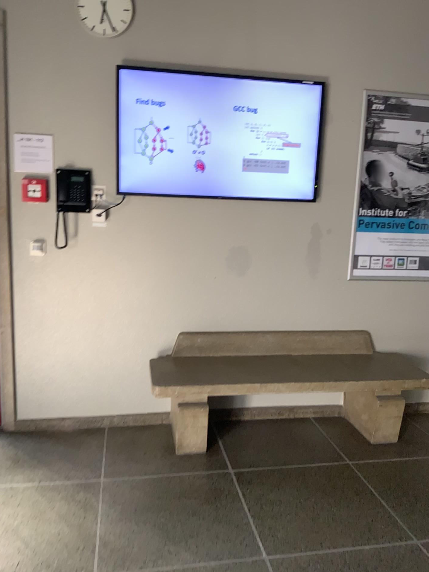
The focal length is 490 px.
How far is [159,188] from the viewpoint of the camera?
2.92 m

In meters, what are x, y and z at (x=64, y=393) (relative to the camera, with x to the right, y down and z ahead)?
(-0.95, 0.69, 3.10)

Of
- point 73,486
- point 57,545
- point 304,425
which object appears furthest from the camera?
point 304,425

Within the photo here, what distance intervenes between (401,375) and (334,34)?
215cm

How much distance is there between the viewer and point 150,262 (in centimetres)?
306

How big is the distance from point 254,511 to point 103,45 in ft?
8.65

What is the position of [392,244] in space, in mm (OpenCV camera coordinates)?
(1219, -284, 3325)

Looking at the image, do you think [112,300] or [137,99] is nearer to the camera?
[137,99]

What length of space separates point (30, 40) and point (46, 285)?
1390 mm

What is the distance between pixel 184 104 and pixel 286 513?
7.50ft

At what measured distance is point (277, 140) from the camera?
3015mm

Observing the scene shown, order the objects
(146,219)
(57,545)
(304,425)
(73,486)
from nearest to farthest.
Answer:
(57,545), (73,486), (146,219), (304,425)

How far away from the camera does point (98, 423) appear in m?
3.15

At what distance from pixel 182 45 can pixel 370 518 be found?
9.00ft

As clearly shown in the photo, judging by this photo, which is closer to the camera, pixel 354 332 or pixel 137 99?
pixel 137 99

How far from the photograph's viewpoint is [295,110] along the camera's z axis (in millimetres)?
3010

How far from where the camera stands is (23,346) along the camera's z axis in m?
3.00

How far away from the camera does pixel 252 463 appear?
2739 mm

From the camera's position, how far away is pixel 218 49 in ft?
9.56

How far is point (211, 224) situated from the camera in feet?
10.1

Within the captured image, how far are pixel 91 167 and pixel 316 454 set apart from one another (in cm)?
215

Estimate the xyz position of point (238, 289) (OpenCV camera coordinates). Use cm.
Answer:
(16, 2, 319)

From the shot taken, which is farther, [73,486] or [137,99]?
[137,99]
